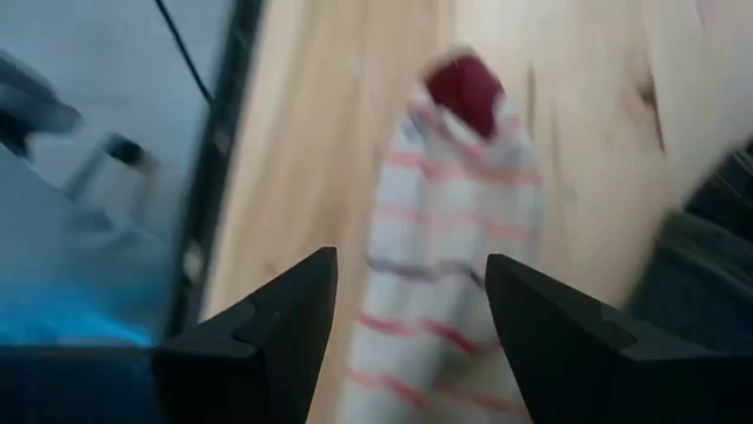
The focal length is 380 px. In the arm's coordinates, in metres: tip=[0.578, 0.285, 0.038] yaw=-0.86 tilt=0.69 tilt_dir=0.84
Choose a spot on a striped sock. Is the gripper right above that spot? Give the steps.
Striped sock: pixel (453, 252)
Spot straight below the gripper: (414, 293)
Error right in the image ≈ 0.016 m
Error up in the image ≈ 0.015 m
Image right, in the arm's axes = (cos(yaw), sin(yaw)) = (cos(-0.86), sin(-0.86)) = (0.652, -0.758)
Image up, in the arm's axes = (-sin(yaw), cos(yaw)) = (0.758, 0.652)
Move = error right × image right + error up × image up = 0.016 × (0.652, -0.758) + 0.015 × (0.758, 0.652) = (0.022, -0.002) m
Target = tip + move = (0.578, 0.285) + (0.022, -0.002) = (0.600, 0.283) m
Distance to move = √(0.022² + (-0.002)²) = 0.022 m
Lined up (within 0.02 m)? 0.022 ≥ 0.02, so no
